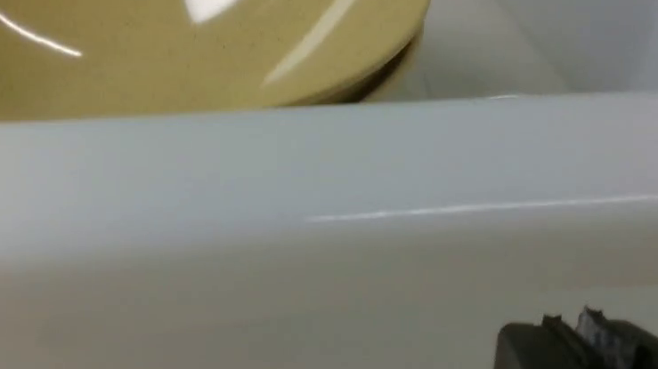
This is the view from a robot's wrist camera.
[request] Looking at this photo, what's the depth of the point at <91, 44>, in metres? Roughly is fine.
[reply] 0.36 metres
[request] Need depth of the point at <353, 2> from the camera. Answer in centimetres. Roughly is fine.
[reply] 33 centimetres
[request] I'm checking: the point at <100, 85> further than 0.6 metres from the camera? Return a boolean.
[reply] False
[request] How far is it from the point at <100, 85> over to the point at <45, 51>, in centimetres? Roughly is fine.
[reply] 3 centimetres
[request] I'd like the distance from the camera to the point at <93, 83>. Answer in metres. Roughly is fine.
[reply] 0.35 metres
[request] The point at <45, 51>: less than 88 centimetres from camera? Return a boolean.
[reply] True
